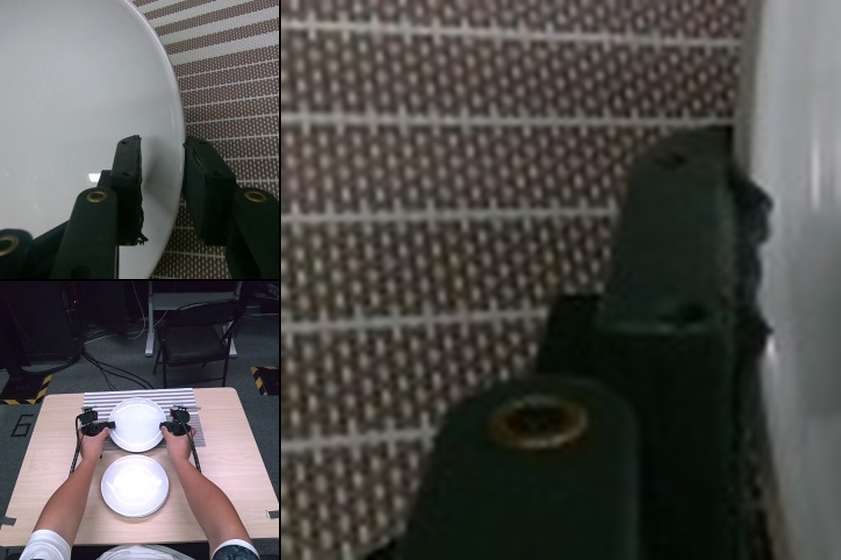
How far is the point at (x=651, y=269) to the point at (x=764, y=392), in meters? Reply in plain English. -> I get 0.015 metres.
Which lies at a shorter distance from the camera: the point at (x=414, y=149) or the point at (x=657, y=392)? Reply in plain English. -> The point at (x=657, y=392) sits closer.
I'm wondering how far the point at (x=521, y=404) is from the point at (x=436, y=308). Report lengths in meters. Reply in plain English. -> Around 0.070 metres.
The point at (x=436, y=308): more than 0.07 metres from the lens or not? Write 1 for yes and 0 for no. -> 1
What's the depth to the point at (x=521, y=404), in meters? Reply in plain English. -> Close to 0.075 metres.
Using depth, how far is the point at (x=414, y=149) from the point at (x=657, y=392), in meters? Reply in plain English. -> About 0.080 metres.
